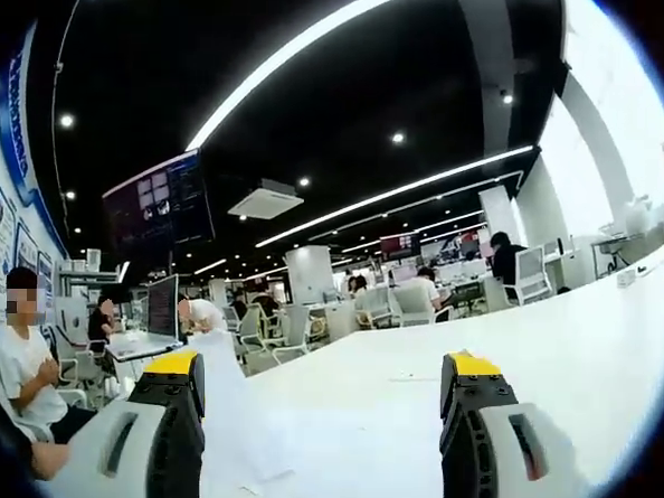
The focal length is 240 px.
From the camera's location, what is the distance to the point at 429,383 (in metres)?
0.443

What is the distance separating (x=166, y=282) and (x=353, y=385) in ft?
2.489

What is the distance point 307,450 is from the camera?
10.78 inches

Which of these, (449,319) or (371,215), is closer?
(449,319)

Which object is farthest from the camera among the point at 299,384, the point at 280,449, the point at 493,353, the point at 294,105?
the point at 294,105

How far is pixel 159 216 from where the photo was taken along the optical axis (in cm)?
74.0

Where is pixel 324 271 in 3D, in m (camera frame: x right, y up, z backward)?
(-0.172, -0.532, -5.580)

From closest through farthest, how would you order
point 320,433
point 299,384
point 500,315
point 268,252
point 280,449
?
point 280,449 → point 320,433 → point 299,384 → point 500,315 → point 268,252

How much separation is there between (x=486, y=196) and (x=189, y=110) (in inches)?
234.87

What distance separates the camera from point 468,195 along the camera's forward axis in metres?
5.176

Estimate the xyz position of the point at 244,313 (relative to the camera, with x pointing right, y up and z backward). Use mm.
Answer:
(-1838, -1366, -4578)

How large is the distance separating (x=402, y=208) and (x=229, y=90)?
4.528m

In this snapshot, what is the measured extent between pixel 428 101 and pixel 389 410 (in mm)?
3098

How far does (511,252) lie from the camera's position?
2.304m

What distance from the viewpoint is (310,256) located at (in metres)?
5.621

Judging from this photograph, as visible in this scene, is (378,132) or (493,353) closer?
(493,353)

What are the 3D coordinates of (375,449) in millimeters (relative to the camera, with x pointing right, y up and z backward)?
(69, -302, -256)

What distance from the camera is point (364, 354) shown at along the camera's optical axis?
2.632 feet

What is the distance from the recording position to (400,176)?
4.130 m

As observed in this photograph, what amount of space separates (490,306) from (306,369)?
2783 mm

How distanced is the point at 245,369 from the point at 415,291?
7.386 ft

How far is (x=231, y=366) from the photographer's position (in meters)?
0.358

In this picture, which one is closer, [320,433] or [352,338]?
[320,433]
